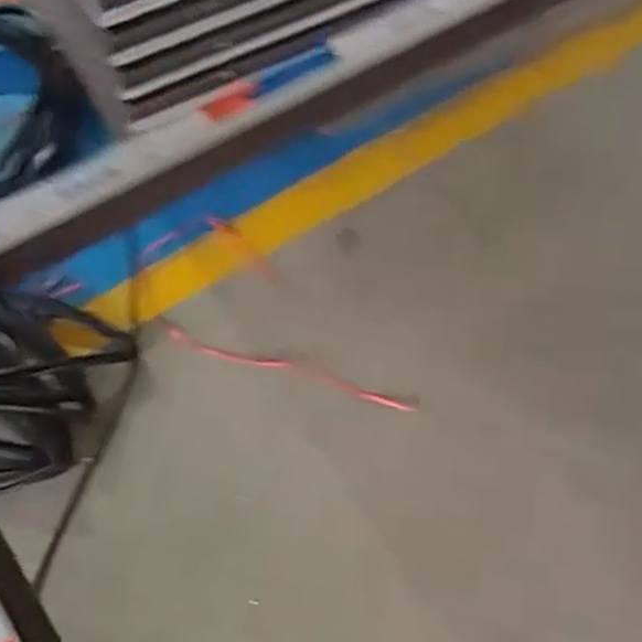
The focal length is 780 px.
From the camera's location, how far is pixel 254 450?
1.216 m

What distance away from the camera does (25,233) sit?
714mm

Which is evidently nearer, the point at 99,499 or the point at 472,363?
the point at 99,499

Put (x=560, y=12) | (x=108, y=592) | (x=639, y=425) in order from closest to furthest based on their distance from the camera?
(x=108, y=592)
(x=639, y=425)
(x=560, y=12)

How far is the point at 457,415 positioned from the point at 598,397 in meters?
0.257

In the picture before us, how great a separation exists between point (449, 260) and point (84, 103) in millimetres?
826

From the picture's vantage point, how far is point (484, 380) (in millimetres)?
1465

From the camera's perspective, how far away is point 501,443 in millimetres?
1495

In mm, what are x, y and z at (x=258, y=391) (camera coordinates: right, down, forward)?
(-102, 116, 1266)

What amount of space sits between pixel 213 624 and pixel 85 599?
0.183 m

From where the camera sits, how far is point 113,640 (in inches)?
40.40

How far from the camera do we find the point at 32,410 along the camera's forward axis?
3.916 feet

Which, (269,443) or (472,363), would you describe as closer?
(269,443)

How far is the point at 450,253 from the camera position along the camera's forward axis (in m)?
1.455

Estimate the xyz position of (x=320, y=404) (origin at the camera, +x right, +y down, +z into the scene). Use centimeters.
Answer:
(-0.2, 13.6, 125.9)

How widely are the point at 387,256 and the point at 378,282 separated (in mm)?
53

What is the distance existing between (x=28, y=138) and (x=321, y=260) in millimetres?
694

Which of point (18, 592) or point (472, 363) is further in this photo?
point (472, 363)

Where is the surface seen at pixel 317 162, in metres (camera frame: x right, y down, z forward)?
(-0.009, -0.286, 1.442)

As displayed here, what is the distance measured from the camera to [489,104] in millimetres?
1653

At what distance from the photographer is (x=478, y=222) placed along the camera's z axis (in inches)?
56.65

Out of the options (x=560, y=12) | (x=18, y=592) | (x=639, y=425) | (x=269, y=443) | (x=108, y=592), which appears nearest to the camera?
(x=18, y=592)

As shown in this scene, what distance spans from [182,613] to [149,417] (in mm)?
312
